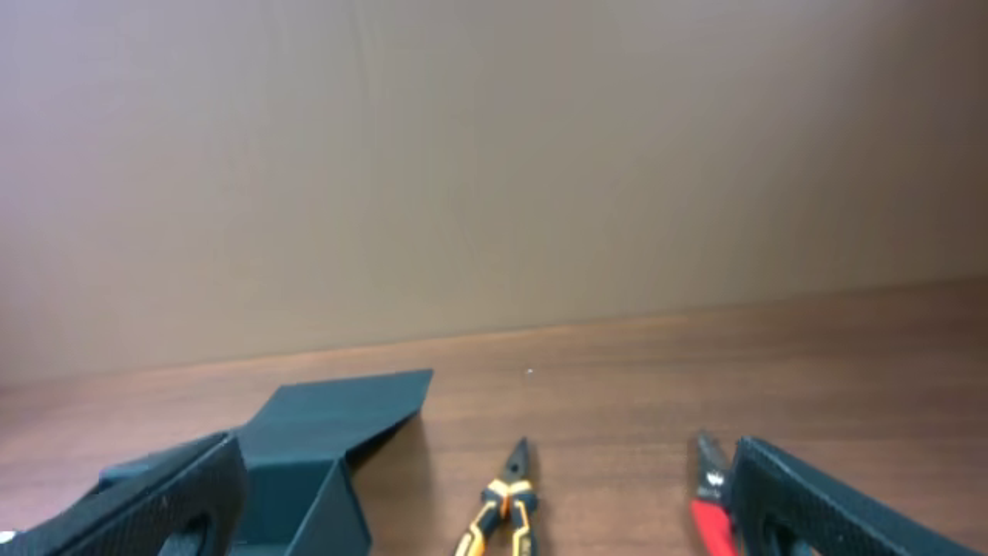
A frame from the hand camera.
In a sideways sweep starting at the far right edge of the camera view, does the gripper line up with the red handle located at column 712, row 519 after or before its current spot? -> Before.
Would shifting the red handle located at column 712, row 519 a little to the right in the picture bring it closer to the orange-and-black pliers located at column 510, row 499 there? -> No.
